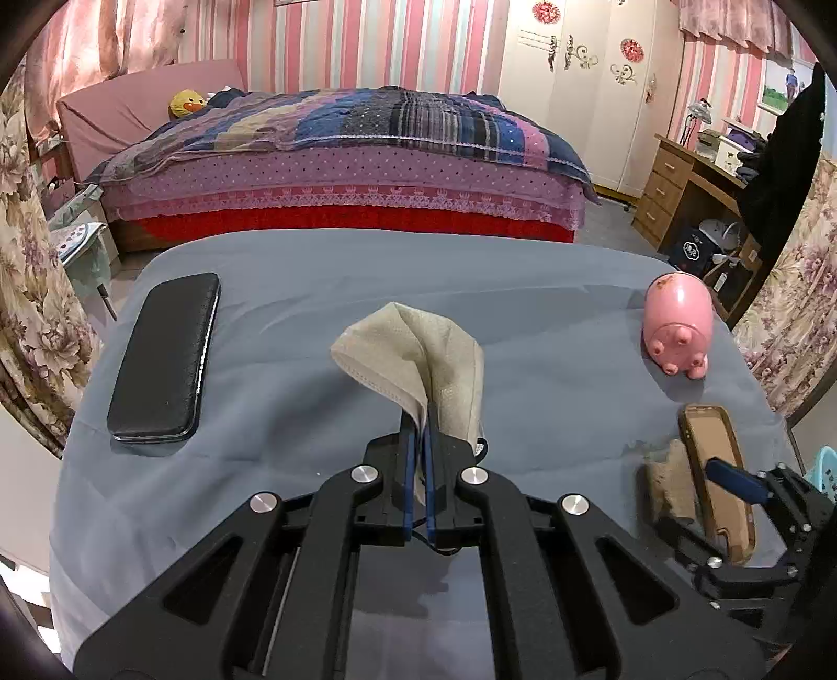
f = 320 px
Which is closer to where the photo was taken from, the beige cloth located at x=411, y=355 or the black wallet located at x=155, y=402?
The beige cloth is nearer.
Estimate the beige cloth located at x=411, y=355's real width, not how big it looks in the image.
About 6.1 centimeters, judging by the image.
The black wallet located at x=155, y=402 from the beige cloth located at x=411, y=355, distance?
Looks like 17.7 centimeters.
